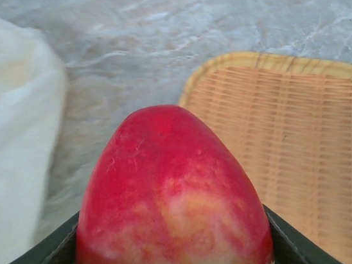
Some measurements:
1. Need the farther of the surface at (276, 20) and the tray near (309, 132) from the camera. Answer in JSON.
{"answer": "surface at (276, 20)"}
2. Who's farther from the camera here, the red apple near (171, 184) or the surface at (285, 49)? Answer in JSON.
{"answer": "surface at (285, 49)"}
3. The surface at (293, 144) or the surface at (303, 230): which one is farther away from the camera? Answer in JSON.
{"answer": "surface at (293, 144)"}
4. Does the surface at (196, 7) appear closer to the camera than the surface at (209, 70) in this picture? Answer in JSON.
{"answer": false}
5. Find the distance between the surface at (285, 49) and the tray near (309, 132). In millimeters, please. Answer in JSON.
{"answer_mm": 109}
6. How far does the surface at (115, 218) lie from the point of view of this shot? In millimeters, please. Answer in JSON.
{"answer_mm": 65}
